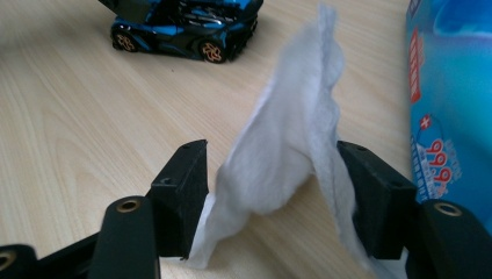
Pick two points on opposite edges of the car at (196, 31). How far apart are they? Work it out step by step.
Physical span ≈ 12.8 cm
Opposite edges: (110, 31), (253, 31)
Apparent span = 253 - 110 = 143 px
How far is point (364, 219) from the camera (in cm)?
8.0
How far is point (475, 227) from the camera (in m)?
0.056
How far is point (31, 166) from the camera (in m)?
0.177
